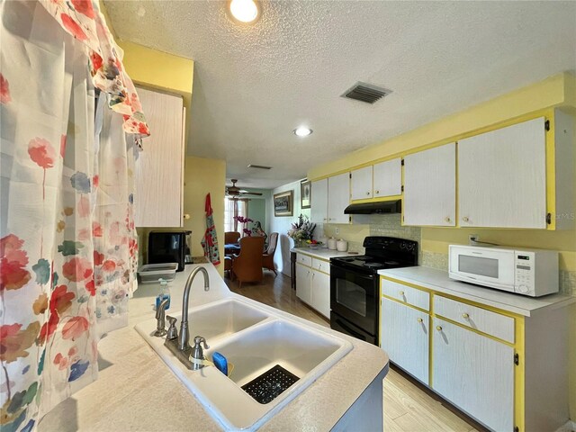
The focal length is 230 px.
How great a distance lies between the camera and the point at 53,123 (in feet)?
1.14

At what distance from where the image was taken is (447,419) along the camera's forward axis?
4.94 ft

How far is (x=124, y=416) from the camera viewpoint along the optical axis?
0.53 metres

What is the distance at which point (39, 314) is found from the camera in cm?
32

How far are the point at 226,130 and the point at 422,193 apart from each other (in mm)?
1945

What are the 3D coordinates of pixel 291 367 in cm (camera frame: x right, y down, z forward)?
(1, 71, 106)

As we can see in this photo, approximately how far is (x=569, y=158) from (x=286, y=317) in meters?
1.98

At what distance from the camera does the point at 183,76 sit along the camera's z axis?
1188 mm

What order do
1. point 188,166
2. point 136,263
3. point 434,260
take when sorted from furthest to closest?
point 188,166 > point 434,260 > point 136,263

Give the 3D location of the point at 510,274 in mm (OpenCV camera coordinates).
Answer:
(1394, 369, 1419)

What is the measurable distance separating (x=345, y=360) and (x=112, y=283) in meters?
0.76

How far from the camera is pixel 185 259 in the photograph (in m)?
2.50

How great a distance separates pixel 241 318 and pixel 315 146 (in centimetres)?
207

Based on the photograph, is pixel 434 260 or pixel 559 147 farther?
pixel 434 260

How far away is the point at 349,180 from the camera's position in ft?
9.89

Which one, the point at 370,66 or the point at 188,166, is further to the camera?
the point at 188,166

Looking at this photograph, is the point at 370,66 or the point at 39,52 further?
the point at 370,66

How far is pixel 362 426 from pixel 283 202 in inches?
193

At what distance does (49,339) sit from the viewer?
39 centimetres

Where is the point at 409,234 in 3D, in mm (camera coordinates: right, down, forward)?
(1321, 201, 2475)

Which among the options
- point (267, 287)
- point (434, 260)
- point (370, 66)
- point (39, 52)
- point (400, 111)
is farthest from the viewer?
point (267, 287)

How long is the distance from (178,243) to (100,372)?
151 centimetres

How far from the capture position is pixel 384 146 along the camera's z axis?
2488 millimetres
